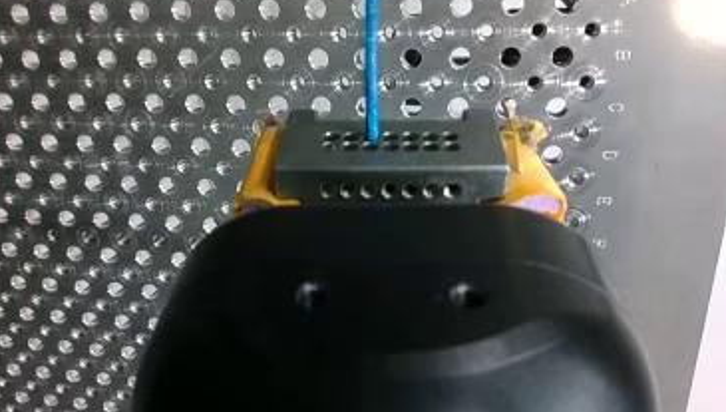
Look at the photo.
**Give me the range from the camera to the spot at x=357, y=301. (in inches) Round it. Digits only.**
3

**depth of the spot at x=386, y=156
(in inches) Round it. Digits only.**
5

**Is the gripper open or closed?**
Closed on a grey block

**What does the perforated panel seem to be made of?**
The perforated panel seems to be made of metal.

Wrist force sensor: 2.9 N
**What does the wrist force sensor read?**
The wrist force sensor reads 2.9 N.

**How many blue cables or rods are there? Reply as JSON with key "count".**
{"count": 1}

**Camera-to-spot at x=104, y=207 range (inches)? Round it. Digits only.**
12

